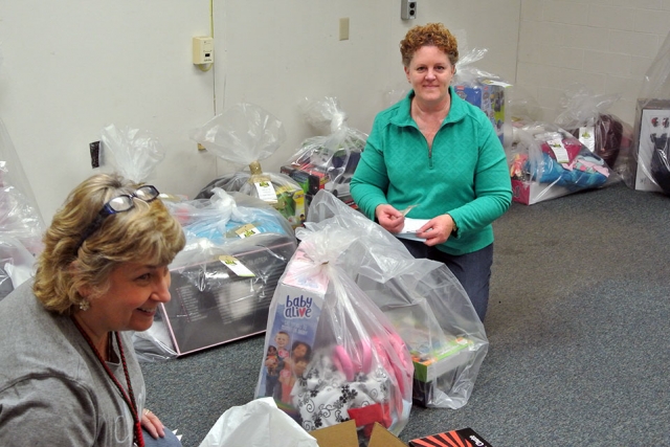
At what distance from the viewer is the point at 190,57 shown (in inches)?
126

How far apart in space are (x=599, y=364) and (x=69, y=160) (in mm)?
2020

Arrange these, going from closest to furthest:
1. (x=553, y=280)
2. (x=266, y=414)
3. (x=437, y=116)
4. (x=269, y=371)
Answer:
(x=266, y=414)
(x=269, y=371)
(x=437, y=116)
(x=553, y=280)

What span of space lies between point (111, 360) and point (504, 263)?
216 cm

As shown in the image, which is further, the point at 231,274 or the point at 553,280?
the point at 553,280

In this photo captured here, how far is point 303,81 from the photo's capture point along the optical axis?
366 cm

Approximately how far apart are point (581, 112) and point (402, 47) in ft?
6.89

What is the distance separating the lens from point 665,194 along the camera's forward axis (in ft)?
13.3

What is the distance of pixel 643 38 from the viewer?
14.5 ft

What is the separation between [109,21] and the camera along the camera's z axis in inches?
114

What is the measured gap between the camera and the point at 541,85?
4.89m

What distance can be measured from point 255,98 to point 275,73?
154mm

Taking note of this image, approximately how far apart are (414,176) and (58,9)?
139 cm

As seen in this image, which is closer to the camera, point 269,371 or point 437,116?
point 269,371

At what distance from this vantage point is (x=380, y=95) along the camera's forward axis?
404 cm

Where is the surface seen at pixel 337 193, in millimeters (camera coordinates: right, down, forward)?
(11, -133, 3404)

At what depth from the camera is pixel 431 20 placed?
164 inches

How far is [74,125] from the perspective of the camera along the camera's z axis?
291cm

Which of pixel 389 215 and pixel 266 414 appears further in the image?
pixel 389 215

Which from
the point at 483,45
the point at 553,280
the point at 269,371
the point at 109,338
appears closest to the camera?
the point at 109,338

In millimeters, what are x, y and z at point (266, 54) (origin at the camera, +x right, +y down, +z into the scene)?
(-305, -750, 3463)

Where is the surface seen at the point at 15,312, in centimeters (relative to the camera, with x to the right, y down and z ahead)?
(-52, 14, 126)

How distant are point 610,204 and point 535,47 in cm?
136
